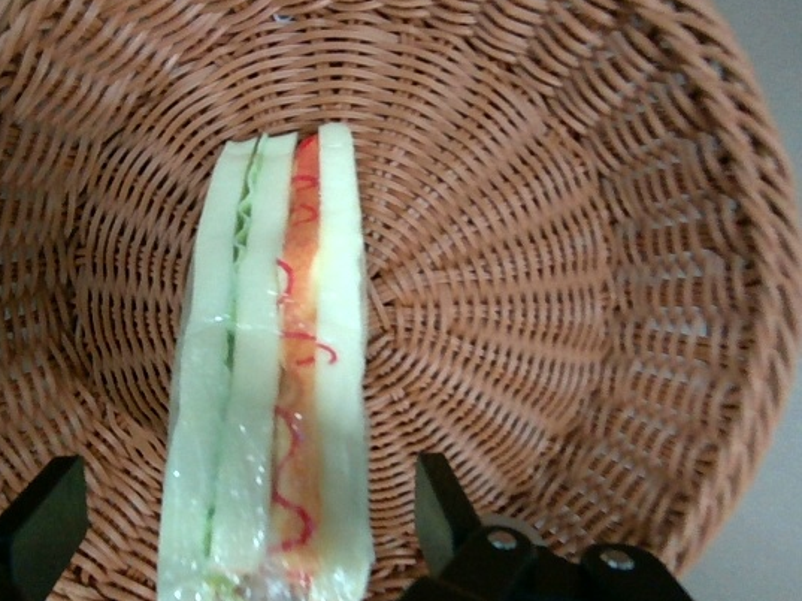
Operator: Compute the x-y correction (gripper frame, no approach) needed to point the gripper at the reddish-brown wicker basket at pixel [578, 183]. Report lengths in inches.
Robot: 4.3 inches to the right, 3.2 inches up
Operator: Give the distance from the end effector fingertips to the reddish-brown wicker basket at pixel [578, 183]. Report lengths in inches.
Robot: 6.0 inches
